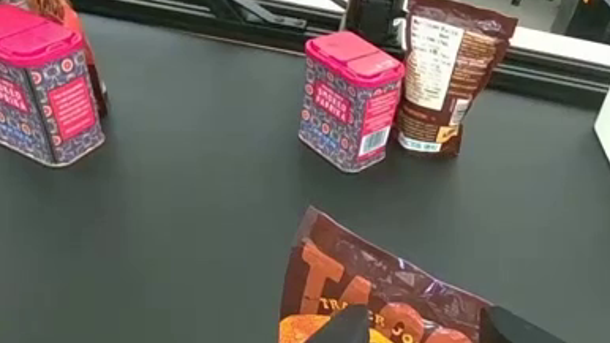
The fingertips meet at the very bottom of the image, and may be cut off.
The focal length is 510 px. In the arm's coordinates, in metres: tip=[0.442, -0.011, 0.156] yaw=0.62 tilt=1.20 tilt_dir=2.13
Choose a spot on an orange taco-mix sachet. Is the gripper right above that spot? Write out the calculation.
Orange taco-mix sachet: pixel (343, 272)
Spot straight below the gripper: below the image
Offset right in the image ≈ -0.015 m
Offset up in the image ≈ 0.058 m
Image right, in the arm's axes = (cos(yaw), sin(yaw)) = (cos(0.62), sin(0.62)) = (0.814, 0.581)
Image up, in the arm's axes = (-sin(yaw), cos(yaw)) = (-0.581, 0.814)
Move = offset right · image right + offset up · image up = -0.015 · (0.814, 0.581) + 0.058 · (-0.581, 0.814) = (-0.046, 0.038) m
Target = tip + move = (0.442, -0.011) + (-0.046, 0.038) = (0.396, 0.027) m
Distance to move = √((-0.046)² + 0.038²) = 0.060 m
Lined up (within 0.02 m)? 0.060 ≥ 0.02, so no
